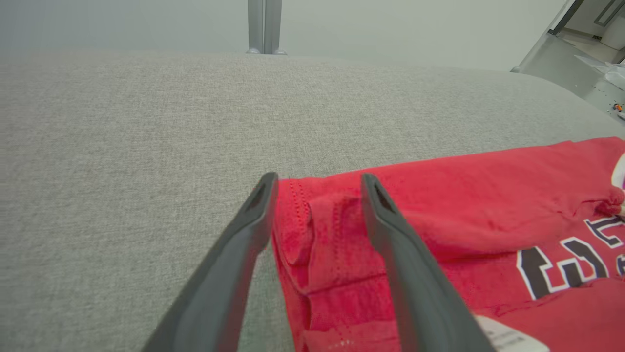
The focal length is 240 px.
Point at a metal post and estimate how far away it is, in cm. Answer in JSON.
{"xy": [263, 24], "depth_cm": 54.7}
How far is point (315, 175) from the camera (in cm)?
16.2
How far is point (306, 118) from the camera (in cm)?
20.4
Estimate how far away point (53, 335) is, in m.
0.088
